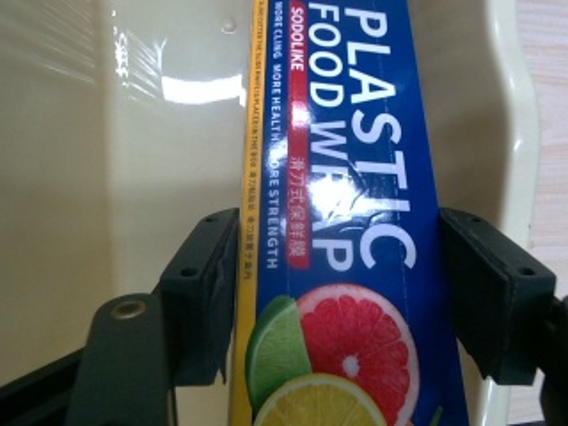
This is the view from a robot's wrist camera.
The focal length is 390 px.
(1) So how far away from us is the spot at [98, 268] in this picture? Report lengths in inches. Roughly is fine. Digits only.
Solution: 8
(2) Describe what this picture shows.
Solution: A blue and yellow box of plastic food wrap with citrus fruit pictured on it sits between two black gripper jaws, over a cream-coloured container.
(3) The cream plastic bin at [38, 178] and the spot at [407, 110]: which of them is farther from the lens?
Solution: cream plastic bin at [38, 178]
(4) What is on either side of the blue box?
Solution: A black gripper jaw is on each side of the blue box.
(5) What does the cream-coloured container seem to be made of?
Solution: It seems to be made of smooth, shiny plastic.
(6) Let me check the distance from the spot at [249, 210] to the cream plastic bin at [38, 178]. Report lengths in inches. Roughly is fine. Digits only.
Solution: 4
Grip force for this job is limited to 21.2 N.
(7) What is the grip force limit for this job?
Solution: 21.2 N
